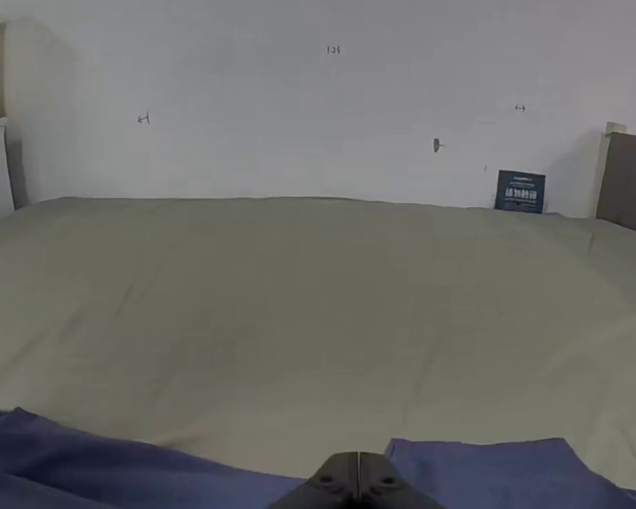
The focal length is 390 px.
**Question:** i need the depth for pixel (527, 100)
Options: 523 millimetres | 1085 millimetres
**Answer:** 1085 millimetres

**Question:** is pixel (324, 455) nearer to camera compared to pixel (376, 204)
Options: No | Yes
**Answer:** Yes

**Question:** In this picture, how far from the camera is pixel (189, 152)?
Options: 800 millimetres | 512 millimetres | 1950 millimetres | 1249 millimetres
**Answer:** 1249 millimetres

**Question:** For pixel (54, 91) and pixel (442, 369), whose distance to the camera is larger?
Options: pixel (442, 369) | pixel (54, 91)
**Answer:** pixel (54, 91)

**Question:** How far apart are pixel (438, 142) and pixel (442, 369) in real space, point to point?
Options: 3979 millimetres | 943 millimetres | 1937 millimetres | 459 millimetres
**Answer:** 943 millimetres

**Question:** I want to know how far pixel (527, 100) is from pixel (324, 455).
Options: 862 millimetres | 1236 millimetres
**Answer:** 1236 millimetres

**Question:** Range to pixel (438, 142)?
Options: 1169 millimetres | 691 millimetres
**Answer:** 1169 millimetres

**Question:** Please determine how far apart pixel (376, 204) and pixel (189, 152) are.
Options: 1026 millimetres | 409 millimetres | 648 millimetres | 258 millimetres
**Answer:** 648 millimetres

